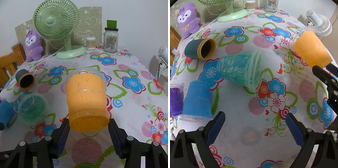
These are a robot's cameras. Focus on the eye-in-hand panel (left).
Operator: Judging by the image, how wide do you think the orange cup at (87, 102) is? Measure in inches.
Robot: About 2.1 in.
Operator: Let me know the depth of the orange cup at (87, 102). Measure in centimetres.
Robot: About 10.4 cm.
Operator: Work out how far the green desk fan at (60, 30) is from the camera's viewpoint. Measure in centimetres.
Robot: About 28.5 cm.
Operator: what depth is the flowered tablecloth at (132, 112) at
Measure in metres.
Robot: About 0.200 m.
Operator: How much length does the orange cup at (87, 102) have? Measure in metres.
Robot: About 0.097 m.
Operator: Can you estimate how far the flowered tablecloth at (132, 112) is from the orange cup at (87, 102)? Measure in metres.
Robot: About 0.146 m.
